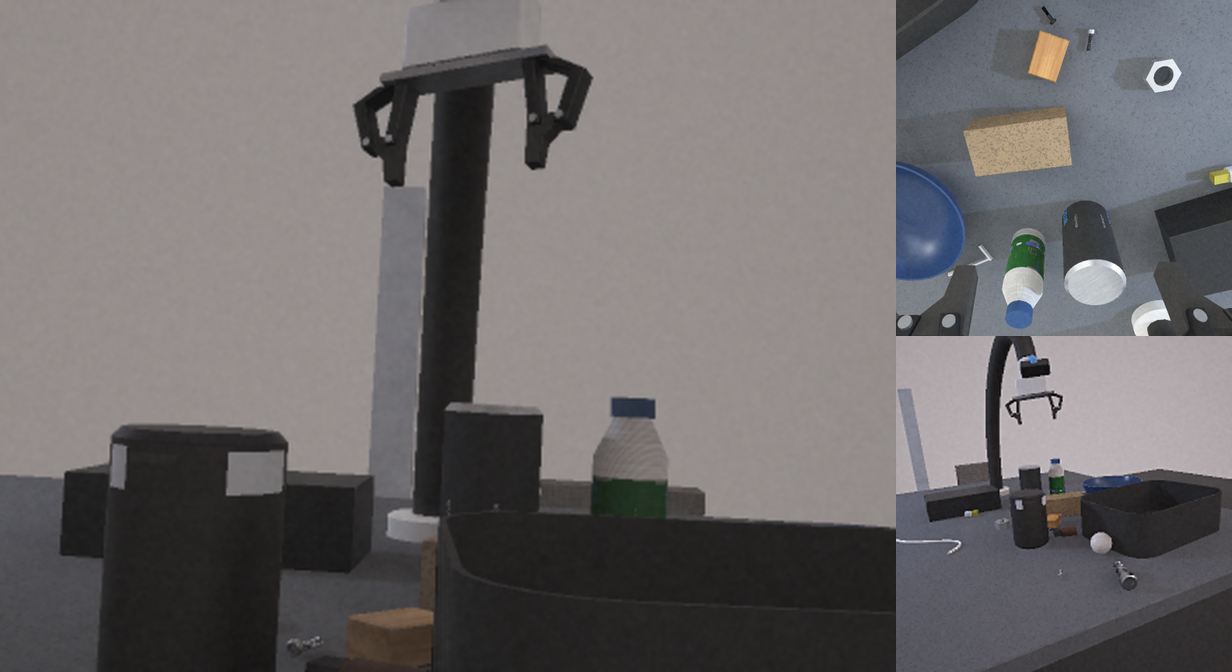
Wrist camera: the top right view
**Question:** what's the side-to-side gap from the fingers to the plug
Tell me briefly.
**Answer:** For the plug: 22.8 centimeters to the right.

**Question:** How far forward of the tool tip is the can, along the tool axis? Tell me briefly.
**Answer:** 11.0 centimeters or so.

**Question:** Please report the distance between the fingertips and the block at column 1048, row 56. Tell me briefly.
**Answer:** roughly 24.0 centimeters

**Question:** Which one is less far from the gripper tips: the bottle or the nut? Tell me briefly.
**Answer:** The bottle.

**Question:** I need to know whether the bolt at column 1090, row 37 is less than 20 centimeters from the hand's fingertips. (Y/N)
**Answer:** N.

